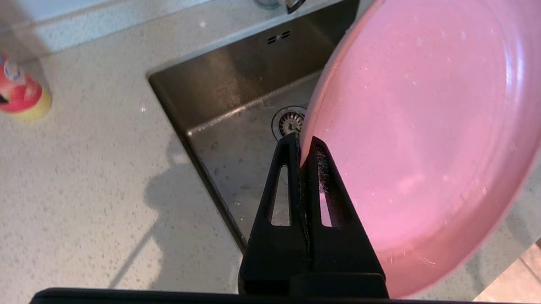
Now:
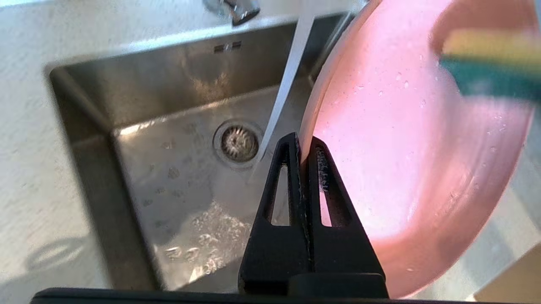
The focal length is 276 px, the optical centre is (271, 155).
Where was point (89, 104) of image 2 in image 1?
[173, 105]
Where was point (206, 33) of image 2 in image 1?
[262, 26]
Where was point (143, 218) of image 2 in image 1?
[226, 202]
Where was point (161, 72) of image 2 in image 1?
[227, 68]
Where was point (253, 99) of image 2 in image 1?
[301, 85]
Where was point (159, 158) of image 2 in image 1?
[229, 149]
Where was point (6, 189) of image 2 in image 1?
[141, 168]
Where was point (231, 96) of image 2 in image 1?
[282, 86]
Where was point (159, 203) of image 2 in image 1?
[237, 187]
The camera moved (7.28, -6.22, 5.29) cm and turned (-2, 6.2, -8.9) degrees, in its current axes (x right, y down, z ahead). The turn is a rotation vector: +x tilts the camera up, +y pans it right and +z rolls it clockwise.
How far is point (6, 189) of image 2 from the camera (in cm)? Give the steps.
Same point in image 1: (141, 168)
Lens distortion: small
Without the rotation = (141, 168) rotated by (2, -6.2, 8.9) degrees = (103, 135)
Parallax in x = 103 - 6 = 97 px
Pixels from centre = 103 - 271 = -168 px
Depth = (focal length × move right - pixels from centre × move ahead) / parallax = (276 × 7.28 - (-168) × 5.29) / 97 = (2009.28 - (-888.72)) / 97 = 2898 / 97 = 29.9 cm
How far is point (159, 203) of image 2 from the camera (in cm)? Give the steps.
Same point in image 1: (237, 187)
Lens distortion: small
Without the rotation = (237, 187) rotated by (2, -6.2, 8.9) degrees = (203, 170)
Parallax in x = 203 - 159 = 44 px
Pixels from centre = 203 - 271 = -68 px
Depth = (focal length × move right - pixels from centre × move ahead) / parallax = (276 × 7.28 - (-68) × 5.29) / 44 = (2009.28 - (-359.72)) / 44 = 2369 / 44 = 53.8 cm
